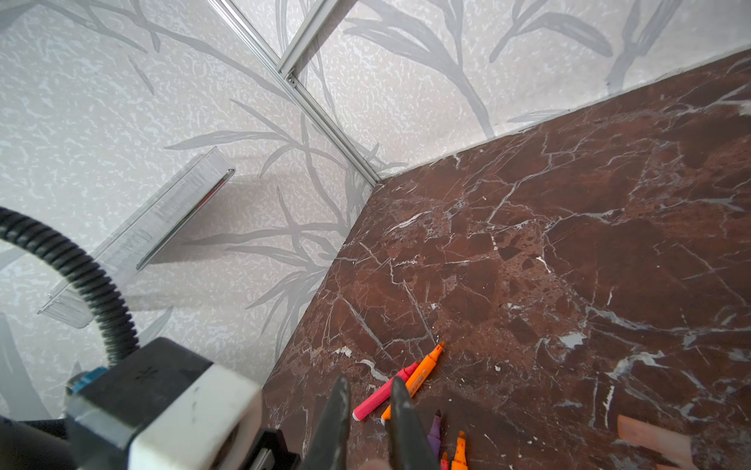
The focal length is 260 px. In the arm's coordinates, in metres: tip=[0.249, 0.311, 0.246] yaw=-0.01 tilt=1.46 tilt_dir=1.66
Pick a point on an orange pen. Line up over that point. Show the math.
Orange pen: at (426, 366)
Where the gripper would land: (362, 388)
Offset right in the picture ~ -0.089 m, after correcting for the viewing angle (in raw pixels, the point is right of the landing spot)
Offset up in the picture ~ 0.140 m
Picture right, in the arm's axes = (cos(yaw), sin(yaw)) = (cos(-0.01), sin(-0.01)) = (1.000, -0.010)
Picture up, in the arm's axes = (-sin(yaw), cos(yaw)) = (0.010, 1.000)
Move = offset right * picture right + offset up * picture up = -0.089 * (1.000, -0.010) + 0.140 * (0.010, 1.000) = (-0.088, 0.141) m
Target = tip + move = (0.249, 0.311) + (-0.088, 0.141) = (0.161, 0.452) m
Length of the move = sqrt((-0.088)**2 + 0.141**2) = 0.166 m
Lined up before moving (within 0.02 m)? 0.166 >= 0.02, so no
